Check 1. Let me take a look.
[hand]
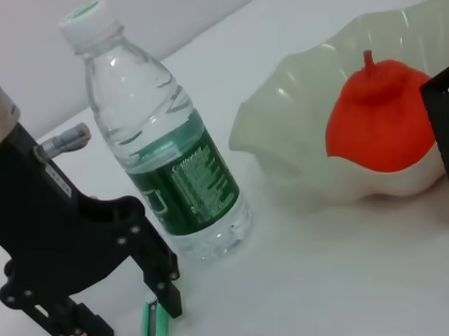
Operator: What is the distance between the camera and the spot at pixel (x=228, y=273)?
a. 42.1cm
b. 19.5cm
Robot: a.
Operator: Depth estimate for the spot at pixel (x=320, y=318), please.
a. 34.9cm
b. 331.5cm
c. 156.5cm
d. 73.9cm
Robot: a.
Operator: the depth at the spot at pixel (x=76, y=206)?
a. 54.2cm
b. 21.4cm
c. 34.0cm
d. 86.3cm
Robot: c.
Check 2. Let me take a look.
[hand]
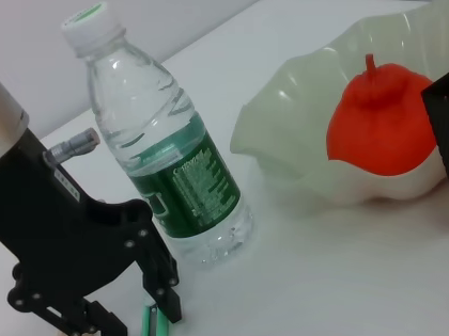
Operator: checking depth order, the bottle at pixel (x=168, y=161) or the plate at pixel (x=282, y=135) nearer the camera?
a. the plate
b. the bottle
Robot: b.
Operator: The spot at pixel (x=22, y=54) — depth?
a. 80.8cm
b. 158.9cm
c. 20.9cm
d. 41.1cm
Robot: a.
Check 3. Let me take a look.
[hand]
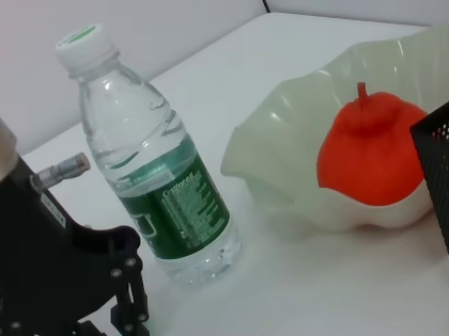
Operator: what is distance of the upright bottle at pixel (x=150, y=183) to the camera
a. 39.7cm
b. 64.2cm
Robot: a.
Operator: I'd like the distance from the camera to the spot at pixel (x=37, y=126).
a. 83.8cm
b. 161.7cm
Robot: a.
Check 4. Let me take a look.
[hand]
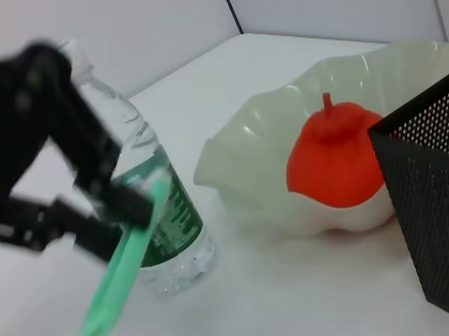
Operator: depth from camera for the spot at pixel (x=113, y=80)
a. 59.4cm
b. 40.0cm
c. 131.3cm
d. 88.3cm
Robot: d.
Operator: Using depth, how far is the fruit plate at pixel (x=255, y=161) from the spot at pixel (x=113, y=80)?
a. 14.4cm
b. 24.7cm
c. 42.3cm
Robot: c.
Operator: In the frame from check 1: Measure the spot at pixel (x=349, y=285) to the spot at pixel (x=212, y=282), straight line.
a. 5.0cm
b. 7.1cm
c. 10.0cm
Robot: c.
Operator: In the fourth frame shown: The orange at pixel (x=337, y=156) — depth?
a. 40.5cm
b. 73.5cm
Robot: a.
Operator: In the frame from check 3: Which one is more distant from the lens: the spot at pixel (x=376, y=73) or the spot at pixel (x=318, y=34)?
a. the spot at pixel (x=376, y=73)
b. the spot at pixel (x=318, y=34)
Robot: b.
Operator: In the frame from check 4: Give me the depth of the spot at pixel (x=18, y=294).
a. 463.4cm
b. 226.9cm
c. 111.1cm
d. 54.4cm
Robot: d.
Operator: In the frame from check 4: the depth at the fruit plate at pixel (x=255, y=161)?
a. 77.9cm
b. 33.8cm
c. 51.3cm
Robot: c.
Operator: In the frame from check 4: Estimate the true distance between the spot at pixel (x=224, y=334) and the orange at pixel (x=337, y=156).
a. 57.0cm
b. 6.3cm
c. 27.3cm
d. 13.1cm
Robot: d.
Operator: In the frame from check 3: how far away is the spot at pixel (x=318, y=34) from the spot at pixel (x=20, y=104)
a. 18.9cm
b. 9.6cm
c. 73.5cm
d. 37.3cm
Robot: d.
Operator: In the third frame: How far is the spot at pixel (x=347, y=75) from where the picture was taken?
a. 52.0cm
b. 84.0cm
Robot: a.
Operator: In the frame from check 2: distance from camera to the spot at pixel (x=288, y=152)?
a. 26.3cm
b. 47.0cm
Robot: b.
